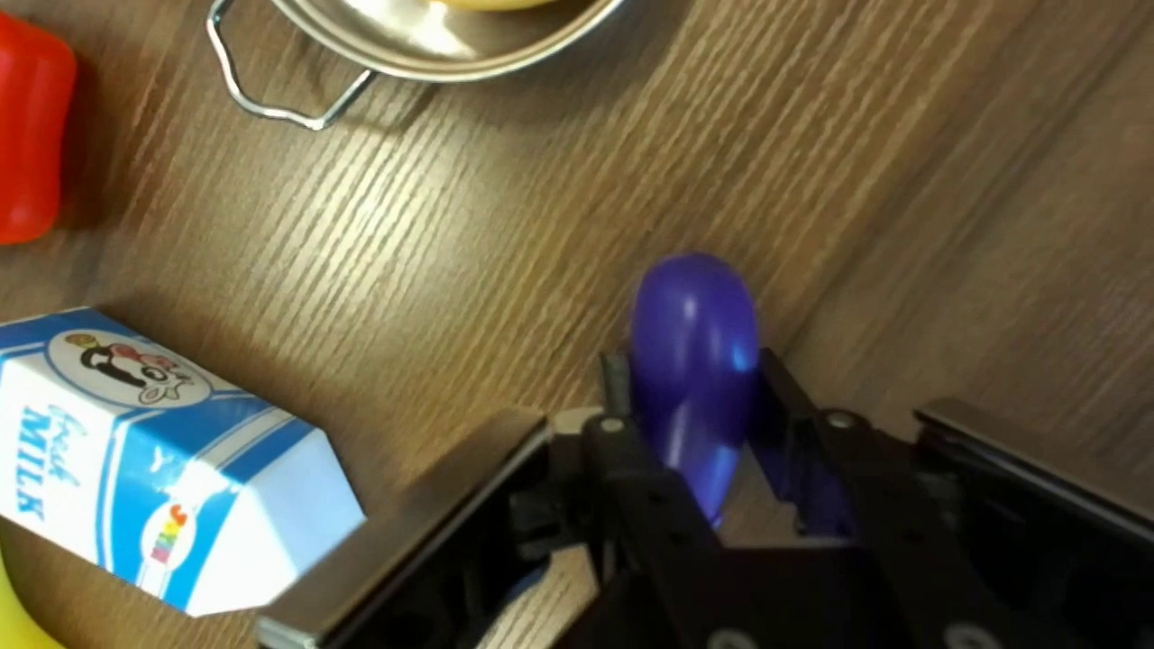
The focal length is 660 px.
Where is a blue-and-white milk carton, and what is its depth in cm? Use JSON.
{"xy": [154, 459], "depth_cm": 15.3}
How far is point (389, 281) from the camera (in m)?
0.183
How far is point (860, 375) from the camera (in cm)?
17.5
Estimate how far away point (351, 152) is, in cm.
17.7
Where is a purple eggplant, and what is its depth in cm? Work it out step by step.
Pixel: (692, 315)
Edge pixels: (632, 389), (755, 389)
Size in the image = 755 - 632 = 123 px
Real size: about 2.8 cm
Distance = focal length * real size / size in the image = 660 * 2.8 / 123 = 15.0 cm
